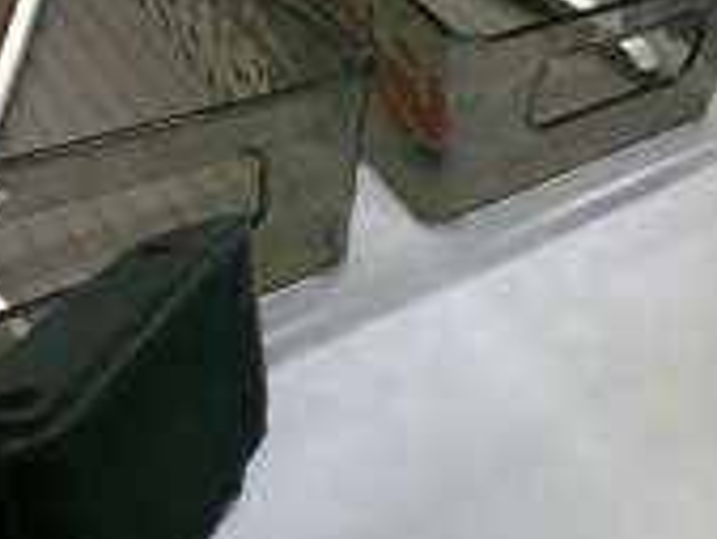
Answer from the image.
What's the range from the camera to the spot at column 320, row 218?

Roughly 27.7 cm.

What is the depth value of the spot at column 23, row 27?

The spot at column 23, row 27 sits about 35.9 cm away.

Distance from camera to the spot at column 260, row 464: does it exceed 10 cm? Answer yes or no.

yes

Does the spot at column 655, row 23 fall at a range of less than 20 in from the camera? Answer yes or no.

yes

